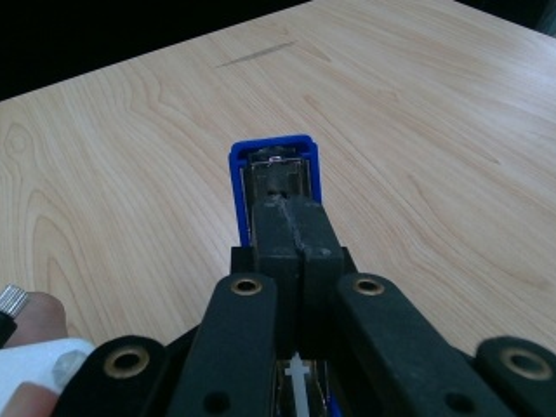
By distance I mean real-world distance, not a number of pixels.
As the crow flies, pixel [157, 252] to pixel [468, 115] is 0.252 m.
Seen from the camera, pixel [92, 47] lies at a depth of 0.470 m.
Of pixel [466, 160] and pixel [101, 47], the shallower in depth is pixel [466, 160].
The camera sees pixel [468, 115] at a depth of 0.300 m.
